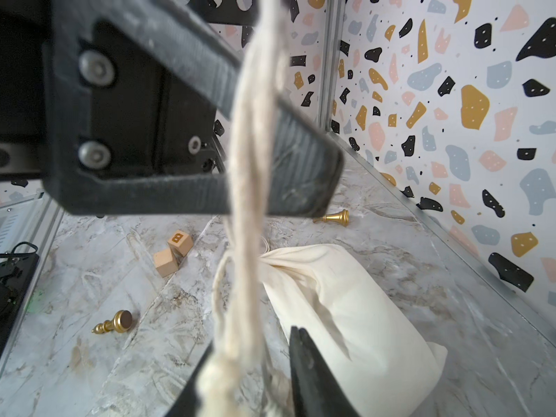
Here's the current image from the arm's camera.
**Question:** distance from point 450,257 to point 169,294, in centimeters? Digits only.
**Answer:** 46.7

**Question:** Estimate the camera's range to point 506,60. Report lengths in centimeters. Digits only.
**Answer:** 32.2

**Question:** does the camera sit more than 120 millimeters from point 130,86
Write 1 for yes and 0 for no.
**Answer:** 0

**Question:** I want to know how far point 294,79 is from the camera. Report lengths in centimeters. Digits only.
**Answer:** 63.4

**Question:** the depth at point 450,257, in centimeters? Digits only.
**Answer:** 40.7

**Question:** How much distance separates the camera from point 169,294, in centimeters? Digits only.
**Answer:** 37.1

